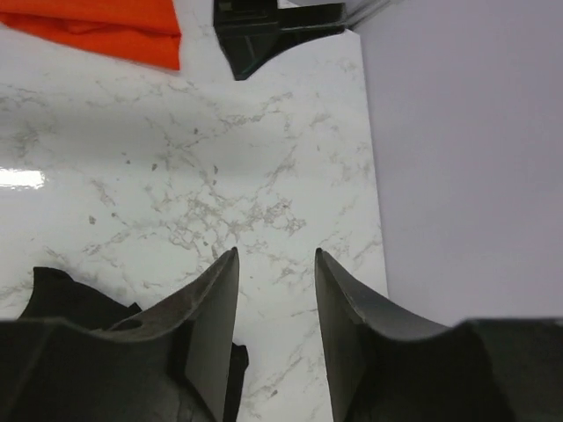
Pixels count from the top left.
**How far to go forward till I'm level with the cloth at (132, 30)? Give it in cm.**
The cloth at (132, 30): 38.8 cm.

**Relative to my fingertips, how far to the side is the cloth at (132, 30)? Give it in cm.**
My estimate is 18.7 cm left.

